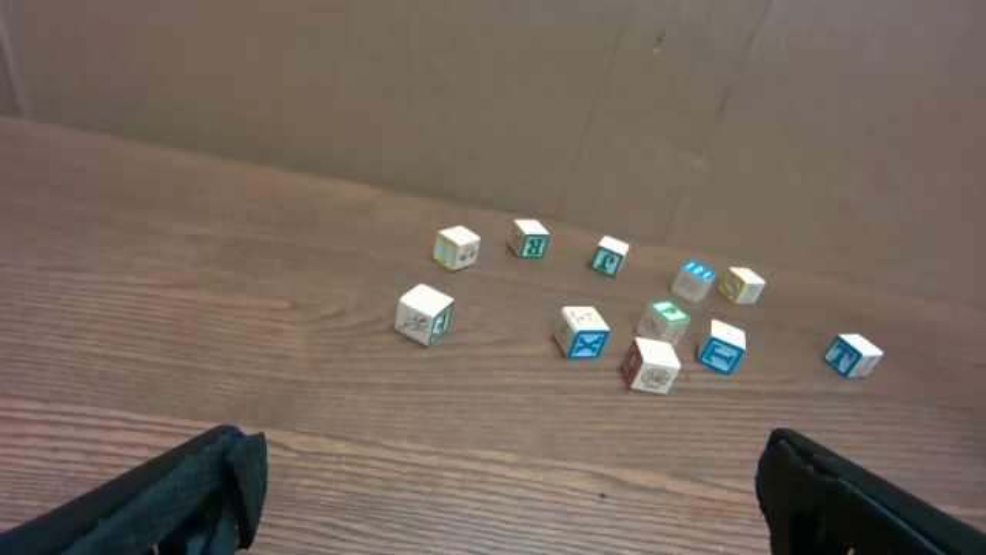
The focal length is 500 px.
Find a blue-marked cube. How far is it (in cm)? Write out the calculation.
Position in the image: (724, 341)
Endpoints: (712, 368), (732, 326)
Size in pixels = sqrt((732 - 712)^2 + (368 - 326)^2) = 47 px
Real size ≈ 4.0 cm
Depth = focal length * real size / size in pixels = 500 * 4.0 / 47 = 42.6 cm
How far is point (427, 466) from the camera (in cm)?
28.4
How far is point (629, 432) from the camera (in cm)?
34.4
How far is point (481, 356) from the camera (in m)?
0.377
